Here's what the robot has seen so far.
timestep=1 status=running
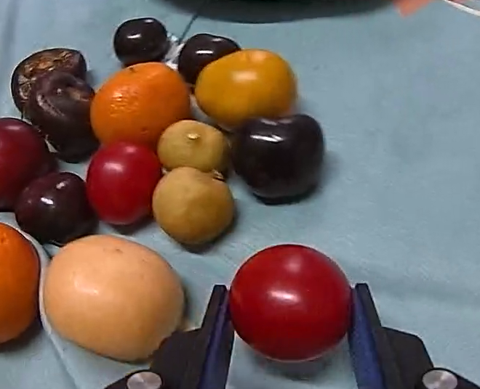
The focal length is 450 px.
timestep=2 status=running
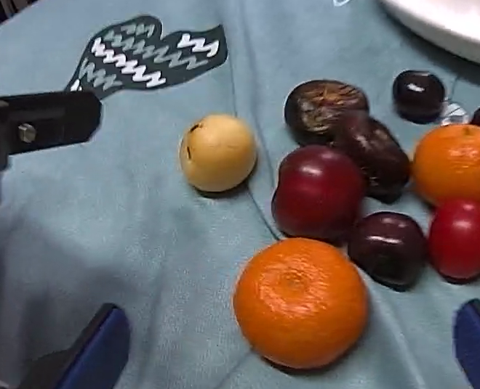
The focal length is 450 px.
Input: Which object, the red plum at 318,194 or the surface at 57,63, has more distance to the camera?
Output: Of the red plum at 318,194 and the surface at 57,63, the more distant from the viewpoint is the surface at 57,63.
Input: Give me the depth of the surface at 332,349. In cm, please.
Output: The distance between the lens and the surface at 332,349 is 13.7 centimetres.
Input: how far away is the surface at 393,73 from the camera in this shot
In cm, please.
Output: By my estimate, the surface at 393,73 is 27.0 centimetres from the camera.
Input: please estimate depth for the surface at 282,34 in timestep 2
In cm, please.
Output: Seen from the camera, the surface at 282,34 in timestep 2 lies at a depth of 32.5 centimetres.
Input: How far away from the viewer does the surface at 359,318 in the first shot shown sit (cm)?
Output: The surface at 359,318 in the first shot shown appears at a camera distance of 10.1 centimetres.
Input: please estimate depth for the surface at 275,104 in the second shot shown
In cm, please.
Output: The surface at 275,104 in the second shot shown is at a depth of 26.6 centimetres.
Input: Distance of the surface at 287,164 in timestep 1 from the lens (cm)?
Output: Seen from the camera, the surface at 287,164 in timestep 1 lies at a depth of 16.0 centimetres.
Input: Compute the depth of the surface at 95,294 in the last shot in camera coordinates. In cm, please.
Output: Along the camera's viewing axis, the surface at 95,294 in the last shot is 19.3 centimetres out.
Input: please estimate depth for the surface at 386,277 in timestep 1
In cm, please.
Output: Looking through the camera, the surface at 386,277 in timestep 1 is about 14.4 centimetres away.
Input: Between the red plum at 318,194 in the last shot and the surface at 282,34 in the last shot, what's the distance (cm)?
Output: distance from the red plum at 318,194 in the last shot to the surface at 282,34 in the last shot is roughly 19.5 centimetres
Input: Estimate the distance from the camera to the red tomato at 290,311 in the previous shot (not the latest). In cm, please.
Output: Looking through the camera, the red tomato at 290,311 in the previous shot (not the latest) is about 10.1 centimetres away.
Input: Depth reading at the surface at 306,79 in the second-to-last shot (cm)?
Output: From the lens, the surface at 306,79 in the second-to-last shot is about 21.2 centimetres away.
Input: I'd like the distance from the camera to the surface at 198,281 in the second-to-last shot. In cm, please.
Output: The surface at 198,281 in the second-to-last shot has a depth from the camera of 15.7 centimetres.
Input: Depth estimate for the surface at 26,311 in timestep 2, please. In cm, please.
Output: The distance from the camera to the surface at 26,311 in timestep 2 is 18.9 centimetres.
